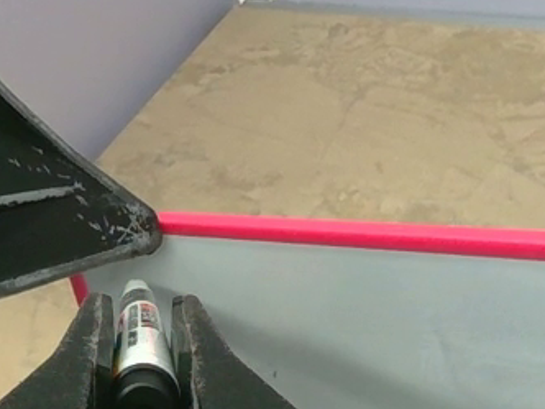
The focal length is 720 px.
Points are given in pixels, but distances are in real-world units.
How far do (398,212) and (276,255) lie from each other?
362mm

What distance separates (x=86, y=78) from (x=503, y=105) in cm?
39.1

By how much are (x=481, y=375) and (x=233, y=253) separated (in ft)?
0.261

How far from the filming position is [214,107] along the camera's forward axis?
725 millimetres

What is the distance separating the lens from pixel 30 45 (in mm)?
652

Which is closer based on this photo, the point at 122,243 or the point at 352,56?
the point at 122,243

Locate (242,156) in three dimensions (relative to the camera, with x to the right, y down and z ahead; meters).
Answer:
(-0.030, -0.043, 0.664)

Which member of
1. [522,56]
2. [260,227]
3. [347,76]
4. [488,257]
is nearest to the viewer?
[488,257]

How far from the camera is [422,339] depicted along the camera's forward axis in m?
0.214

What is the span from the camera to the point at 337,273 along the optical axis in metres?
0.215

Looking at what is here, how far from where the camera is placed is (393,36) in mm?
723

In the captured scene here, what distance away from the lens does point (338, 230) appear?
0.208 meters

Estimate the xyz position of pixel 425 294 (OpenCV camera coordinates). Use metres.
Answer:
(0.042, 0.025, 0.207)

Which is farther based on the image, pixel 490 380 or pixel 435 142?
pixel 435 142

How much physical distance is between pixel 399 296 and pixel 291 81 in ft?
1.745

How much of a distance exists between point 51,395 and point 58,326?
52.1 cm

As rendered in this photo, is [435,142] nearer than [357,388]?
No

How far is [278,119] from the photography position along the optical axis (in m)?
0.687

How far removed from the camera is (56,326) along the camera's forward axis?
579mm

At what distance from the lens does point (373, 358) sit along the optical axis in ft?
0.733

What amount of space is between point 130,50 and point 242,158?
7.91 inches

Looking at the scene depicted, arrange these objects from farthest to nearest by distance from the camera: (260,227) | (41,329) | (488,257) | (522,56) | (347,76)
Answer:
1. (347,76)
2. (522,56)
3. (41,329)
4. (260,227)
5. (488,257)

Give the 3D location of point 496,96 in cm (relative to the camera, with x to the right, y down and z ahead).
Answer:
(18.0, -8.8, 62.9)
